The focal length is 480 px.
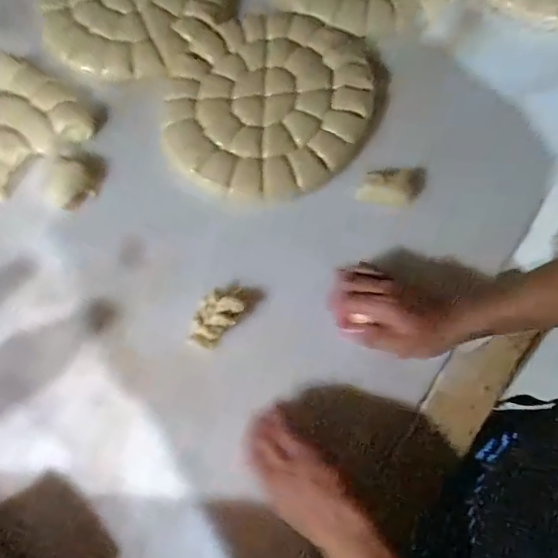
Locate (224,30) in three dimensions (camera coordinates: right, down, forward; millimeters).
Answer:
(-74, -321, 655)

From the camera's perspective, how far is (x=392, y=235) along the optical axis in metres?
0.902

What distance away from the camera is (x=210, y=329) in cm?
52.1

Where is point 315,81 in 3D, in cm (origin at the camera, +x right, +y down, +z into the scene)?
(4.3, -24.3, 63.3)

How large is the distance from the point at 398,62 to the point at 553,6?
0.697ft

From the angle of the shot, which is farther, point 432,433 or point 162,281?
point 162,281

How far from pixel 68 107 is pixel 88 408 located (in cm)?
36.9

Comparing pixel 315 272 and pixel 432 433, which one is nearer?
pixel 432 433

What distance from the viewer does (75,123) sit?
1.987ft

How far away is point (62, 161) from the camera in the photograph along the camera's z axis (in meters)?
0.577

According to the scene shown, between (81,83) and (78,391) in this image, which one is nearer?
(78,391)

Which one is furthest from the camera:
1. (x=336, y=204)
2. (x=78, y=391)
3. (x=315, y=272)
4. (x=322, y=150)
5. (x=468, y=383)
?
(x=315, y=272)

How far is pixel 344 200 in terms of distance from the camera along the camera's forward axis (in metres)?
0.792

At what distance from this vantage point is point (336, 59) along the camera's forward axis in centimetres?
65.9

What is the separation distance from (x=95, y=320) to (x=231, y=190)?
224 millimetres

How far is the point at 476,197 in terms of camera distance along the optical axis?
2.742 ft

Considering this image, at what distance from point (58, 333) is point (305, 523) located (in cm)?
33.1

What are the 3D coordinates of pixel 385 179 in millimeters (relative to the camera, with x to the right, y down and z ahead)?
(124, -115, 599)

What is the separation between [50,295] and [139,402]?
0.539 feet

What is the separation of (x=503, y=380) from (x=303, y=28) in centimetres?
51.3

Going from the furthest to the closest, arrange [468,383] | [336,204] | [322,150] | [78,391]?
[336,204]
[322,150]
[468,383]
[78,391]

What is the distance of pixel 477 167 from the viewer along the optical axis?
0.810 metres

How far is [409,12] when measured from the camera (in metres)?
0.704
